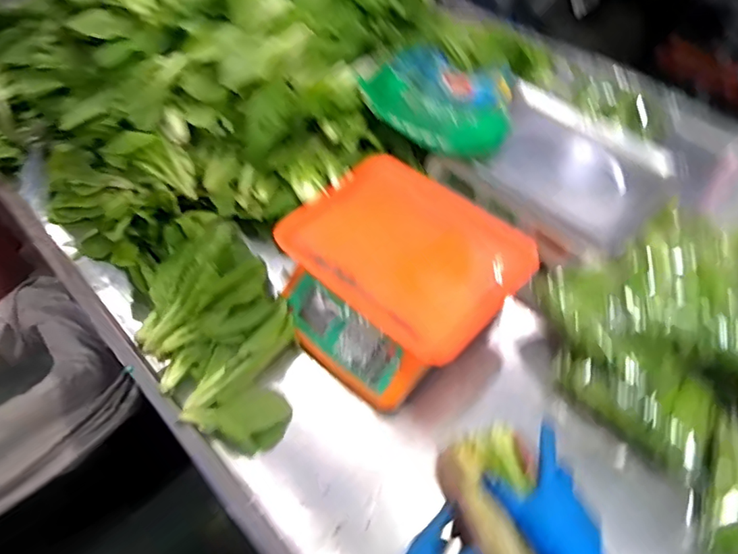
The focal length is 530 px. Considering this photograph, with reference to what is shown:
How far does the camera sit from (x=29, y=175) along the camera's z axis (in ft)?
3.34

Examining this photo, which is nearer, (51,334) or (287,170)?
(287,170)

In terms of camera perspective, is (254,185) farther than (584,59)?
No

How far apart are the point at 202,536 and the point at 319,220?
110.4 cm

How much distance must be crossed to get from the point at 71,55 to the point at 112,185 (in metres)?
0.30

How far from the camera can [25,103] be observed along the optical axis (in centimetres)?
112.0

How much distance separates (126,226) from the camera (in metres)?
0.82

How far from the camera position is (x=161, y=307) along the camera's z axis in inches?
30.68

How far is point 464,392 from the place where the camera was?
0.79 metres

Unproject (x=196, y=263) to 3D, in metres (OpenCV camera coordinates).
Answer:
(-0.233, -0.018, 0.735)

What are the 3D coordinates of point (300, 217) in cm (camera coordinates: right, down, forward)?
(-9.7, -8.5, 76.7)

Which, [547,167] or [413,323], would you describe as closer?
[413,323]

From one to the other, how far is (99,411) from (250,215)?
529mm

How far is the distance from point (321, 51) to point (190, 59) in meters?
0.21

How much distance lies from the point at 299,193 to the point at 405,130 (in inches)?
7.87

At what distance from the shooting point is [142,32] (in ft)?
2.85

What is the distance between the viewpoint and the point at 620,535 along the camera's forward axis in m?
0.60

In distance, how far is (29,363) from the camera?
1387mm

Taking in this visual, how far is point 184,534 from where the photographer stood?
4.809 feet

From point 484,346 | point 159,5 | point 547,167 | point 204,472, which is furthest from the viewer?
point 547,167

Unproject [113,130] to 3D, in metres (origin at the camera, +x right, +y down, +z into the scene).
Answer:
(-0.403, -0.232, 0.865)

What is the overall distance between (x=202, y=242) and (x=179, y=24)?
0.38 metres

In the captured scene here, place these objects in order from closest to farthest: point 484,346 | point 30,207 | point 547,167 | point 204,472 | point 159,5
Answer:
point 204,472 → point 484,346 → point 159,5 → point 30,207 → point 547,167
